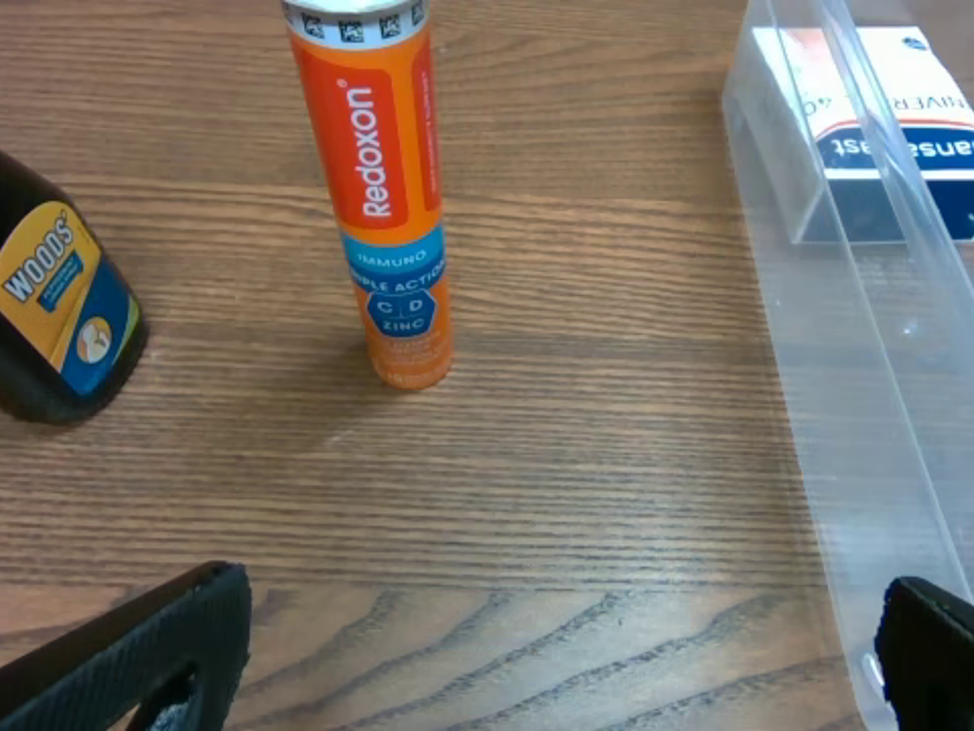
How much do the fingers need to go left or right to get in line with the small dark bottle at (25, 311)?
13.9 centimeters to the left.
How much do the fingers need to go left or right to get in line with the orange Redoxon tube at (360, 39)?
3.6 centimeters to the left.
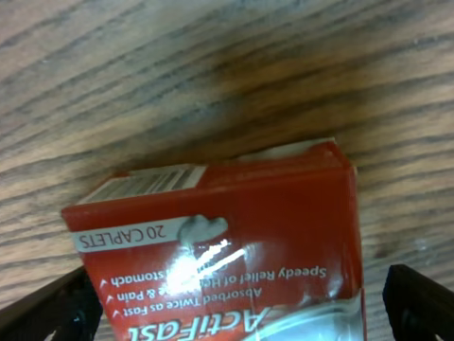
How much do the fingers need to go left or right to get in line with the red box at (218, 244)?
0.5 centimeters to the left.
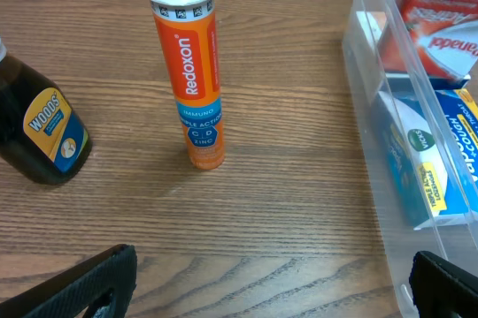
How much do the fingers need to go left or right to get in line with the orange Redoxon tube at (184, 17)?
3.6 centimeters to the left.
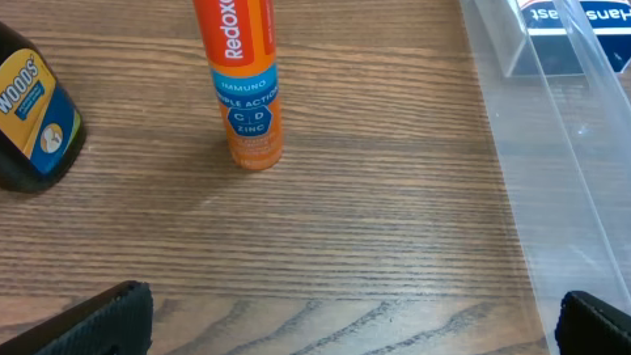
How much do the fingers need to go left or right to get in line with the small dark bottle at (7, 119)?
13.9 centimeters to the left.
